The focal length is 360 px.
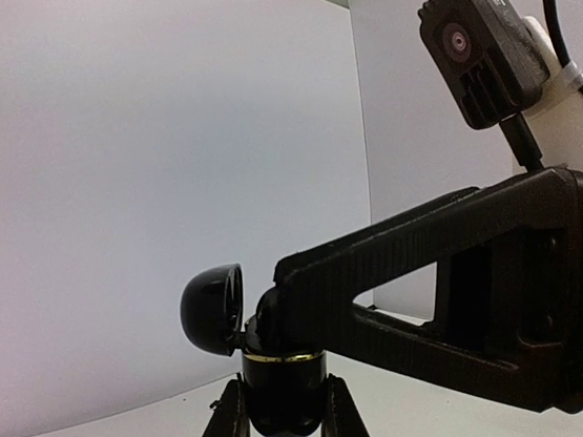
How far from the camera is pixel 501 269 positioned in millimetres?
87

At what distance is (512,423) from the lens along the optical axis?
41.0 cm

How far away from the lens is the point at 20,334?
44.1 centimetres

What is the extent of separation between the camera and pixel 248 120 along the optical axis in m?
0.726

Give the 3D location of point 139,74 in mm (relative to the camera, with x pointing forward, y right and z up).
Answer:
(564, -272, 257)

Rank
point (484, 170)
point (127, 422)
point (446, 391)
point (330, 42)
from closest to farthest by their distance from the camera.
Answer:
point (127, 422), point (446, 391), point (484, 170), point (330, 42)

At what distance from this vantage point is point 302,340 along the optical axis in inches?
3.27

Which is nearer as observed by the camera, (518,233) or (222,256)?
(518,233)

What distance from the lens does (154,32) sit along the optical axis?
575mm

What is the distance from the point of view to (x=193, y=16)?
0.625m

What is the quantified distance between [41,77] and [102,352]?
0.477 m

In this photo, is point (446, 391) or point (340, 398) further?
point (446, 391)

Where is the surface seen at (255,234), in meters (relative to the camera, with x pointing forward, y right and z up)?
(0.751, -0.075, -0.034)

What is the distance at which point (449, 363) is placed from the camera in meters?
0.078

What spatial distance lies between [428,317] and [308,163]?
1.721ft

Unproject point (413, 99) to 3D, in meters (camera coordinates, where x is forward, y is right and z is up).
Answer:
(0.855, 0.316, 0.307)

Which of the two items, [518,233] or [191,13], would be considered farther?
[191,13]

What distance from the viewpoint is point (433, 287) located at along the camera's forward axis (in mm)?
884

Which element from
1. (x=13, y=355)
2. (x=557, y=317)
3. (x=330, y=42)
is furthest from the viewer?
(x=330, y=42)

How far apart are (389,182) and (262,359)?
0.926 meters

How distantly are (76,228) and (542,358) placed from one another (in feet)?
1.976

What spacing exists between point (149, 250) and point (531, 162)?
598 millimetres

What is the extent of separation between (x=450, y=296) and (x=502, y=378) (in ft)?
0.120
